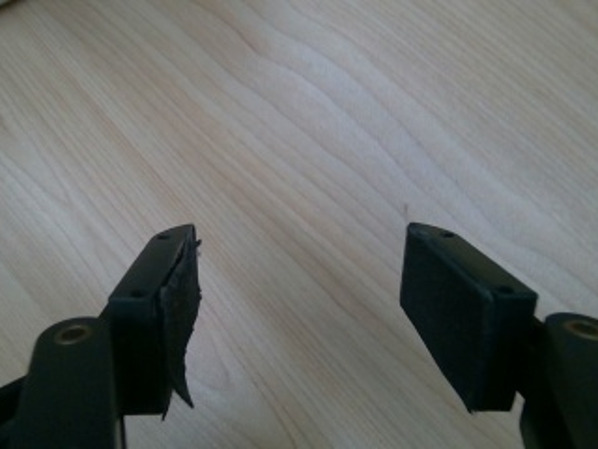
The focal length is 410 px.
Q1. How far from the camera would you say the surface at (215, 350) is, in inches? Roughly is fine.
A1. 6

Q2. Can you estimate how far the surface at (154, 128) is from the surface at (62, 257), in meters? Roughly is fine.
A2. 0.07

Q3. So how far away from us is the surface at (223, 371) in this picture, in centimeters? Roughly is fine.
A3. 16

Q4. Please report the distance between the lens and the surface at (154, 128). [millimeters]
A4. 175

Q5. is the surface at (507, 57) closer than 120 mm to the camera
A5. No.

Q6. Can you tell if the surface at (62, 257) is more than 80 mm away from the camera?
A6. Yes.

